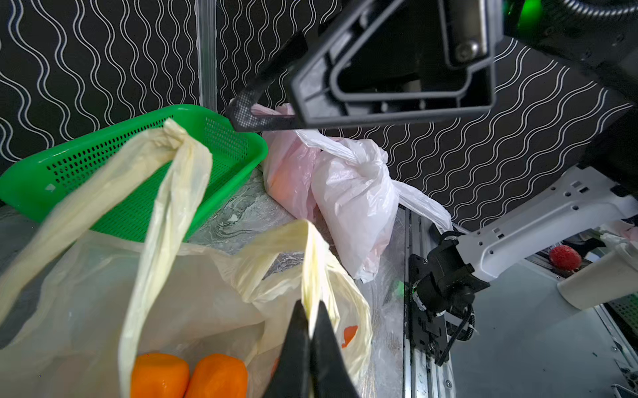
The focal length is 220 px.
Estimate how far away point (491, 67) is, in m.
0.082
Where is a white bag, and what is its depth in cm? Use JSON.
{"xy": [357, 195], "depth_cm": 40.8}
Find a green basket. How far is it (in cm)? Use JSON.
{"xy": [229, 145], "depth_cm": 58.8}
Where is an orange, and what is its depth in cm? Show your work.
Location: (220, 375)
Endpoints: (192, 375), (247, 375)
Size in pixels = 247 − 192 = 55 px
True size ≈ 6.1 cm
Depth = focal length × true size ÷ size in pixels = 220 × 6.1 ÷ 55 = 24.4 cm
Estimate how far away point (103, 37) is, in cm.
44.2
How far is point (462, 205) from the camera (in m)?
0.660
